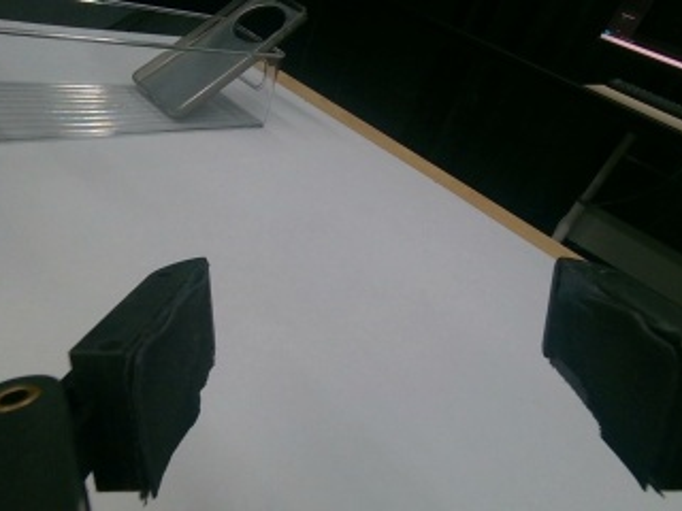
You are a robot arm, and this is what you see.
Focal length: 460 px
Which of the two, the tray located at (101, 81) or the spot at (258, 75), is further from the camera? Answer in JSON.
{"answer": "spot at (258, 75)"}

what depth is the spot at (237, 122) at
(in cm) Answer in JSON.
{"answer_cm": 44.6}

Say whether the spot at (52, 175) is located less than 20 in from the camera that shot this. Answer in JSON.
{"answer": true}

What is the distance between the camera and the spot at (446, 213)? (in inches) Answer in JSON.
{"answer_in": 17.2}

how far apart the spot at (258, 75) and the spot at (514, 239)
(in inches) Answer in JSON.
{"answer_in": 11.4}

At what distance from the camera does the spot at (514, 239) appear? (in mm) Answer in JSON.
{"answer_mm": 441}

